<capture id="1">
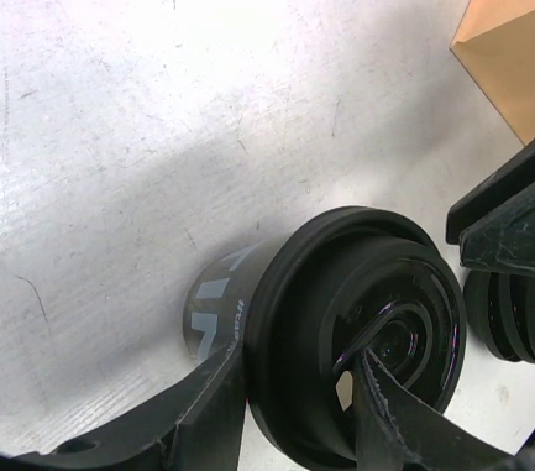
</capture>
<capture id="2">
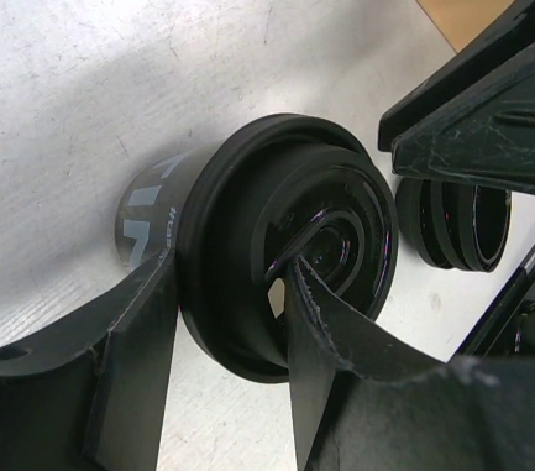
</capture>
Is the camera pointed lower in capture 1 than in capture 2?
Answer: No
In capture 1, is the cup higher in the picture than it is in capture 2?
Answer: No
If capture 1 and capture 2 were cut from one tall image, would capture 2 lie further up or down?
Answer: Down
